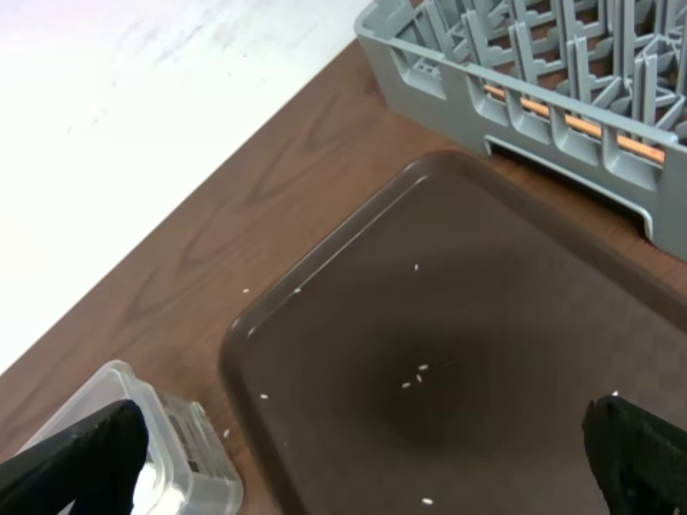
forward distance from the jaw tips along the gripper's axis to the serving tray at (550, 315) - 208 millimeters
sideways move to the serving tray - right: 131 millimeters
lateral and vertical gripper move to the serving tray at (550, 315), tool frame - right: 131 millimeters, then down: 109 millimeters
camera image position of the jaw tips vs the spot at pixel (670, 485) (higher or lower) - higher
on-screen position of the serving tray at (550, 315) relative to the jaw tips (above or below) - above
